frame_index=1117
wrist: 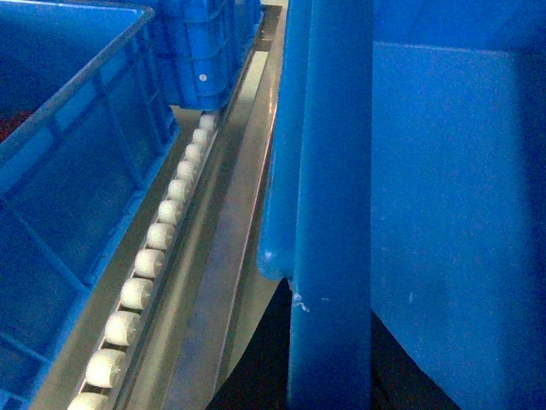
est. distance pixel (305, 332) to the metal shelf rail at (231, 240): 27.6cm.
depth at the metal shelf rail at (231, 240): 33.6cm.
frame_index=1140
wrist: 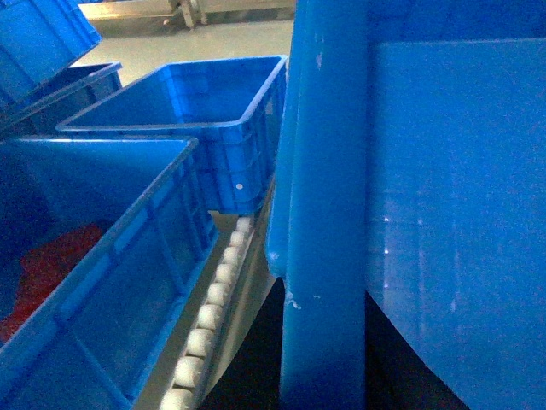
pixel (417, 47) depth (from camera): 27.4cm.
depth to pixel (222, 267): 49.2cm.
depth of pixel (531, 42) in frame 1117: 27.8cm.
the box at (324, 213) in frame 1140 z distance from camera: 7.4cm.
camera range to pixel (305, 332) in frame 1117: 6.6cm.
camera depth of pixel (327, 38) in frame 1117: 8.2cm.
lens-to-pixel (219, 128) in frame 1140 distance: 46.8cm.
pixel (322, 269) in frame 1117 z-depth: 6.6cm.
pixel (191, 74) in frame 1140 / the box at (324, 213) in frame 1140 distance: 88.4cm.
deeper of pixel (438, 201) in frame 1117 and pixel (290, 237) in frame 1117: Pixel (438, 201) in frame 1117.
